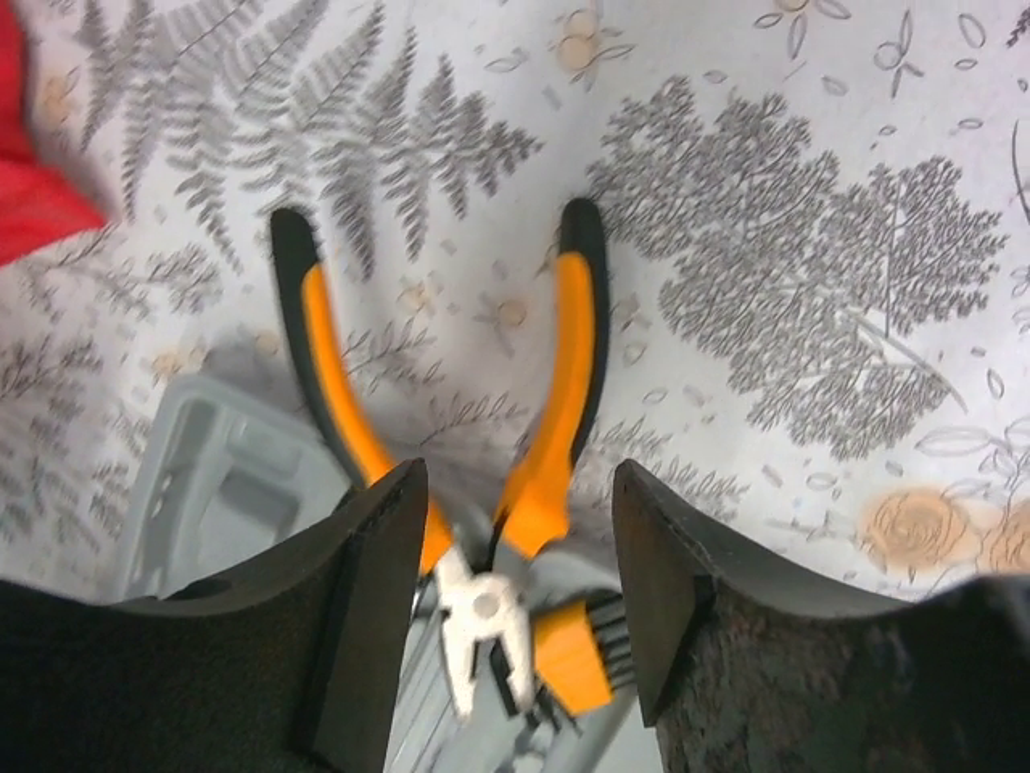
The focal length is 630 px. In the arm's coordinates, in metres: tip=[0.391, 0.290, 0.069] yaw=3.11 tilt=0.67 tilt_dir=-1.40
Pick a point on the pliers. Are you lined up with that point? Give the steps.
Pliers: at (480, 603)
Spot straight below the gripper: (538, 432)
Error right in the image ≈ -0.015 m
Error up in the image ≈ -0.050 m
Image right, in the arm's axes = (cos(yaw), sin(yaw)) = (cos(3.11), sin(3.11)) = (-1.000, 0.032)
Image up, in the arm's axes = (-sin(yaw), cos(yaw)) = (-0.032, -1.000)
Move = error right * image right + error up * image up = -0.015 * (-1.000, 0.032) + (-0.050) * (-0.032, -1.000) = (0.017, 0.050) m
Target = tip + move = (0.391, 0.290) + (0.017, 0.050) = (0.408, 0.340) m
Distance to move = sqrt(0.017^2 + 0.050^2) = 0.053 m
Lined up (within 0.02 m)? 0.053 >= 0.02, so no
